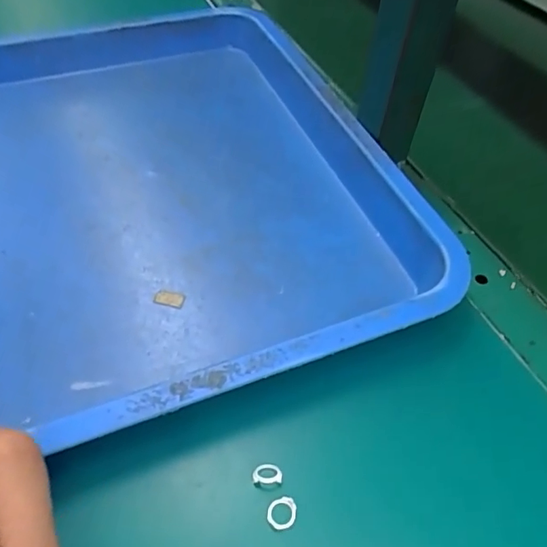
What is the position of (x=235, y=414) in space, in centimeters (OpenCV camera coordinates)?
(-2.2, 8.1, 29.4)

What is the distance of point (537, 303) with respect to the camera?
0.364 meters

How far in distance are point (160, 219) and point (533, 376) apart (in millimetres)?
287

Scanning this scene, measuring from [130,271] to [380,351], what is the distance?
7.08 inches

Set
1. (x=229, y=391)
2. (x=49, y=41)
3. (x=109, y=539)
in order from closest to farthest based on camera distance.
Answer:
(x=229, y=391), (x=109, y=539), (x=49, y=41)

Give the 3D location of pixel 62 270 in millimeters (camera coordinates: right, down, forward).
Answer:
(-154, -2, 369)

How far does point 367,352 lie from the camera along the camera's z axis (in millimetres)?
304

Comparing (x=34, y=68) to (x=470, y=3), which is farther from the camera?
(x=470, y=3)

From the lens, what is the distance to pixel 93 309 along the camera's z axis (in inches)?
13.88

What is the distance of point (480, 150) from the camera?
441 millimetres

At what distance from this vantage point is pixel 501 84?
2.137 ft

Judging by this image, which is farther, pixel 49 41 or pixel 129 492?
pixel 49 41

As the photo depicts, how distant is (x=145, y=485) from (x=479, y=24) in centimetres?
87.1

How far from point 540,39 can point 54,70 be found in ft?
2.886

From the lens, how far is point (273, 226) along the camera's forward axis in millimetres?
389

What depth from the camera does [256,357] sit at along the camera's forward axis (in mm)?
284

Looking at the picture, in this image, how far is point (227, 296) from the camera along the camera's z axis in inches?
13.81

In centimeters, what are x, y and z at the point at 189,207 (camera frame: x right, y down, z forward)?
(-6.8, -5.3, 40.8)

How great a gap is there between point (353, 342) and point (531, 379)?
12.5 centimetres

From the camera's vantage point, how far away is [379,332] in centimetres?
30.0

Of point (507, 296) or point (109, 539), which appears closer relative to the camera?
point (109, 539)

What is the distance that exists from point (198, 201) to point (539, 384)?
0.276m

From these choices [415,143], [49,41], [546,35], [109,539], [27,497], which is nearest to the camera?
[27,497]
